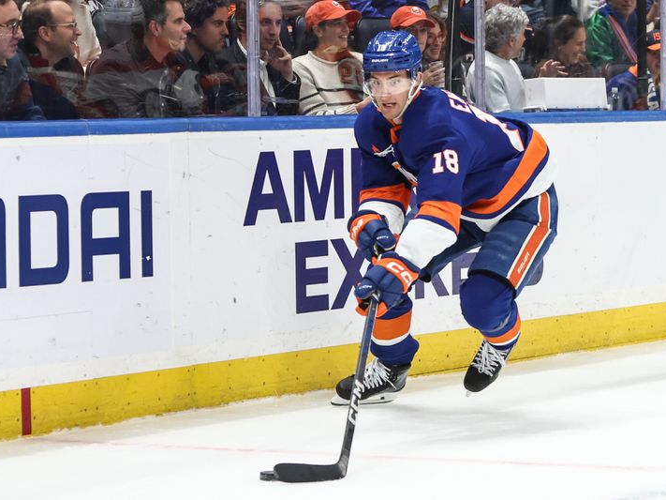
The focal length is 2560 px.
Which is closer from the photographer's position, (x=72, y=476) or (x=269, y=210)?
(x=72, y=476)

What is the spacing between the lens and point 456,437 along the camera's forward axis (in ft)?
25.2

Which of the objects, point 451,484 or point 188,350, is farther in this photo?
point 188,350

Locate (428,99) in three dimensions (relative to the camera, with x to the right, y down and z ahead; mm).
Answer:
(288, -451, 7703)

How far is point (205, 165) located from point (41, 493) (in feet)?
7.53

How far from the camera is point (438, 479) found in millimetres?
6609

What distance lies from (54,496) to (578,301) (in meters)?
4.85

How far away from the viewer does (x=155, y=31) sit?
8.36m

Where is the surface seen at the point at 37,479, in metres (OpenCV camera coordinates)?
(-0.78, 0.61, 6.75)

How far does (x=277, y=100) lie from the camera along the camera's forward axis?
9195 mm

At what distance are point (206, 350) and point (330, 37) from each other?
4.71ft

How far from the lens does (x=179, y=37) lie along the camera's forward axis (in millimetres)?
8555

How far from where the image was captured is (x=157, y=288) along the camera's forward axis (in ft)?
27.2

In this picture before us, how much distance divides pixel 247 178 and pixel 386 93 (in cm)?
132

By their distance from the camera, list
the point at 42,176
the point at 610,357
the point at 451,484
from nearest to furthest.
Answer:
the point at 451,484 < the point at 42,176 < the point at 610,357

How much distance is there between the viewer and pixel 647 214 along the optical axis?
452 inches

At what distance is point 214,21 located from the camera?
28.8 ft

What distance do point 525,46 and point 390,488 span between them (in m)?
4.53

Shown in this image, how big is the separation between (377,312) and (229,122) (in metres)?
1.44

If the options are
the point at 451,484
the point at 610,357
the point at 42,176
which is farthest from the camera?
the point at 610,357

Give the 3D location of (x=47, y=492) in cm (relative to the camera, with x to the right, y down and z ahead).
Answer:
(-73, 61, 650)

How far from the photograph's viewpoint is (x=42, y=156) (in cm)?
770
